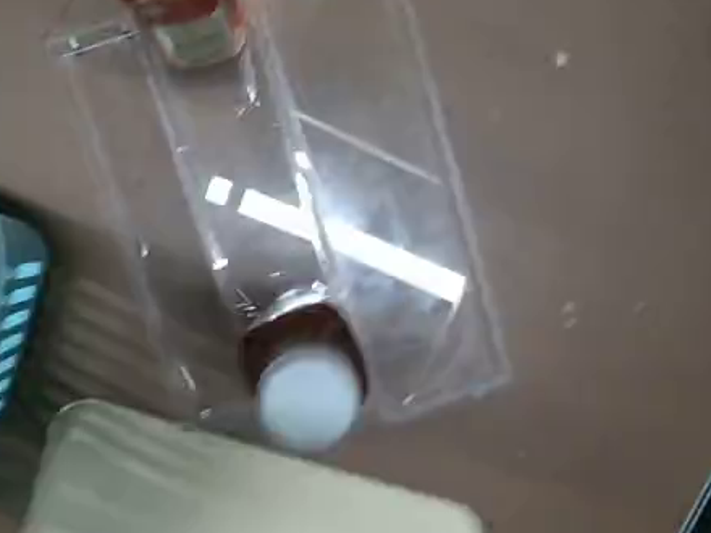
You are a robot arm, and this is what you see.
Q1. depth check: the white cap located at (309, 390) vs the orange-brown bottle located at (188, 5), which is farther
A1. the orange-brown bottle

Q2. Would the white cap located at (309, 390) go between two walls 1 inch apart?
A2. no

